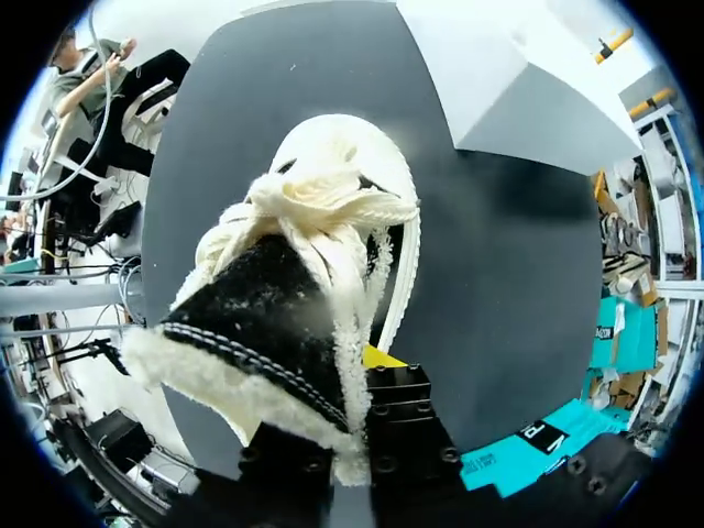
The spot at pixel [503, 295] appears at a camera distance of 20.9 centimeters.
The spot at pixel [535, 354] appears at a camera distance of 20.8 centimeters.
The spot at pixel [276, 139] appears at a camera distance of 20.9 centimeters.
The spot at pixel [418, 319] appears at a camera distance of 20.8 centimeters.
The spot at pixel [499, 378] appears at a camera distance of 20.7 centimeters.
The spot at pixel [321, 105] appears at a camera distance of 21.0 centimeters.
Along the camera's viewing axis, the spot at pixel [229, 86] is 21.1 centimeters out.
